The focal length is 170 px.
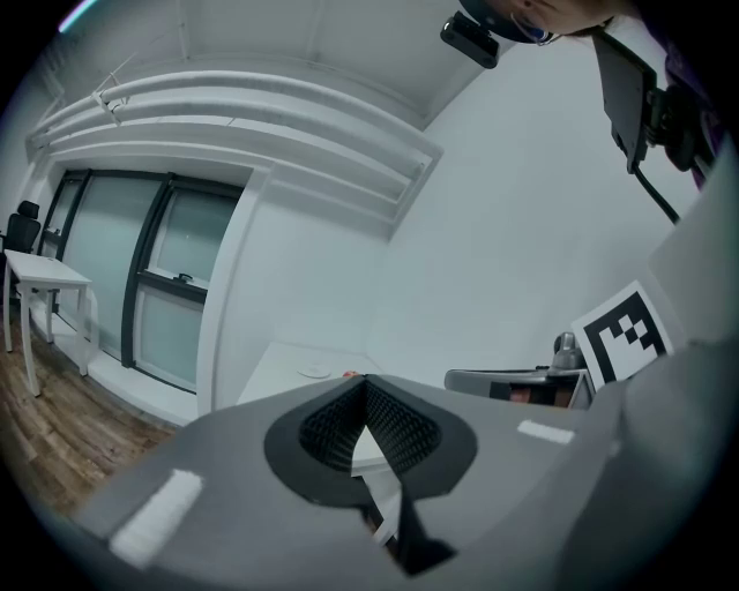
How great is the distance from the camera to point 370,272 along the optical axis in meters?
1.194

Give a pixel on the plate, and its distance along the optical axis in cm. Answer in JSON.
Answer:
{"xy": [314, 372], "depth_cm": 67.8}

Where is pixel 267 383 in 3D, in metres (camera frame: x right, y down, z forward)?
(-0.329, 0.297, 0.487)

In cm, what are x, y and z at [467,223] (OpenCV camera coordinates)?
(40.0, -28.3, 61.9)

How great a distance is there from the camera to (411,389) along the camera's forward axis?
0.291ft

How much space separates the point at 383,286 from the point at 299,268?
0.553 meters

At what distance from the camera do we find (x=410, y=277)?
0.906 m

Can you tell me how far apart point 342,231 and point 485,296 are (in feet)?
3.106

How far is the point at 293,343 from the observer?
0.996 meters

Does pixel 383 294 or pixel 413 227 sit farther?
pixel 383 294

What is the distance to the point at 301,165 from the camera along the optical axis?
40.98 inches

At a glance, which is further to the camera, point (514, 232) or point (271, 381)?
point (271, 381)

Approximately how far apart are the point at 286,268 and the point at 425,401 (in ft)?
3.549

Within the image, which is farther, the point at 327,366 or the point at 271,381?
the point at 327,366

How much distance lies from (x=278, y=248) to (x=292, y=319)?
44.2 cm

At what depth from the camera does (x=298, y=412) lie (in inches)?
2.52

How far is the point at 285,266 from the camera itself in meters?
0.998

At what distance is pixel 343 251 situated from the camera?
1.132 meters
